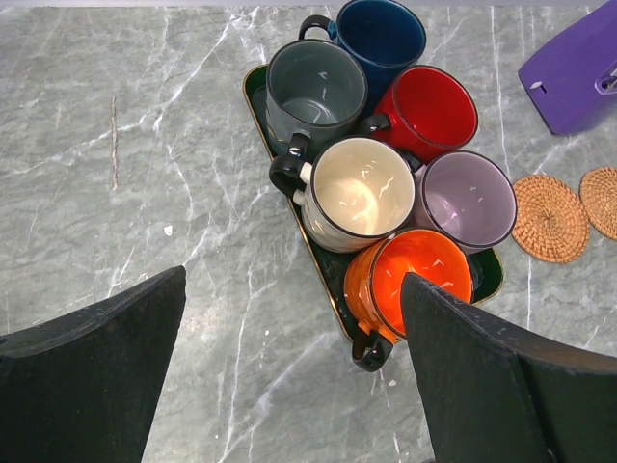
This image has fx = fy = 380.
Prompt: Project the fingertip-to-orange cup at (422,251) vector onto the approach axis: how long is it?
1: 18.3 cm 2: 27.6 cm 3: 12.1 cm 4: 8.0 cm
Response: 3

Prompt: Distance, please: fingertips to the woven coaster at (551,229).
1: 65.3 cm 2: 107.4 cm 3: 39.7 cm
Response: 3

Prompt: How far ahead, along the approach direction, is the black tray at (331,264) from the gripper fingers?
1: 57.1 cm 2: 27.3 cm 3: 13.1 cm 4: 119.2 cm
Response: 3

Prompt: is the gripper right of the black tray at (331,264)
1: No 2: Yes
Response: 1

